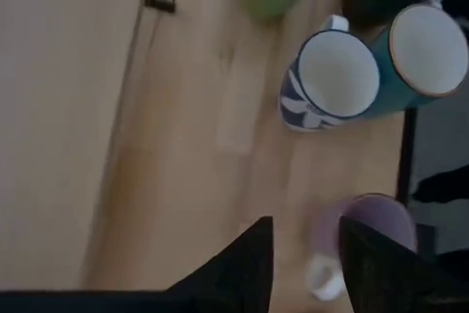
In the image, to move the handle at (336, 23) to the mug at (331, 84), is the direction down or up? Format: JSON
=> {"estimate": "down"}
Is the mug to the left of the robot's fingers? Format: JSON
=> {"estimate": false}
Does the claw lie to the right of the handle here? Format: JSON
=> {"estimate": false}
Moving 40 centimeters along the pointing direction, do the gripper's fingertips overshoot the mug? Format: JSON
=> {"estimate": true}
